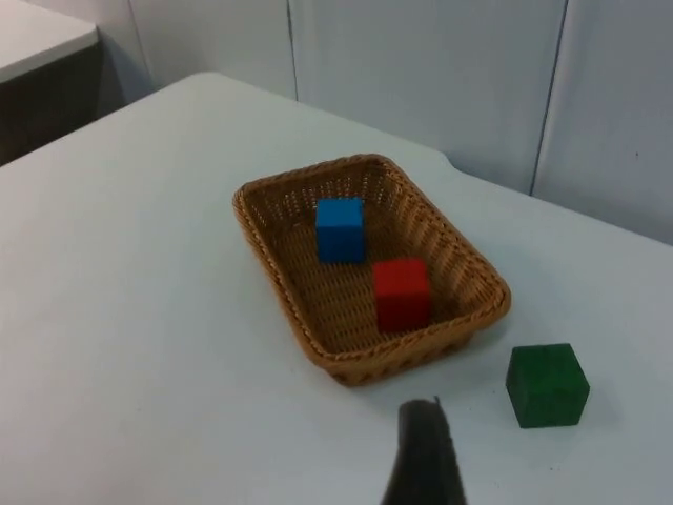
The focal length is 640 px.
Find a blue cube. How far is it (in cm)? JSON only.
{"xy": [340, 220], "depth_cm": 66.7}
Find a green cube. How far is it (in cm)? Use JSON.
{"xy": [548, 386], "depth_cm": 51.1}
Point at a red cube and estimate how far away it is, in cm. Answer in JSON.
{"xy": [401, 279], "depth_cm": 59.6}
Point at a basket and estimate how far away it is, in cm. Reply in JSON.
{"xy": [326, 299], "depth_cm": 65.5}
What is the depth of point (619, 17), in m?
0.644
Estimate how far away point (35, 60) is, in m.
1.193
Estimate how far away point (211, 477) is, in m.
0.521
